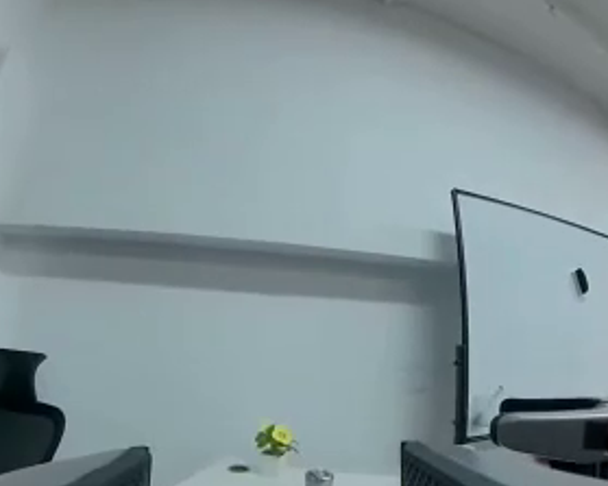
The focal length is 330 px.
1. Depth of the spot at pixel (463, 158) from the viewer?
153.0 centimeters.
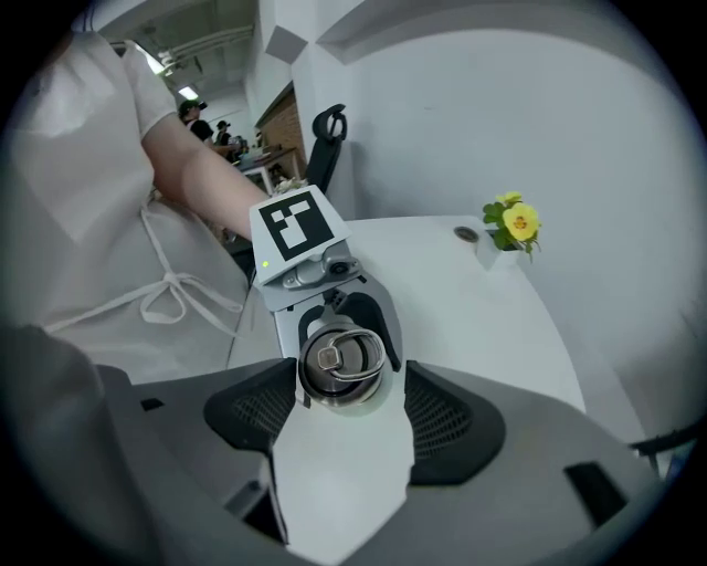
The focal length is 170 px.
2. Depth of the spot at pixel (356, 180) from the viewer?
103.1 centimeters.
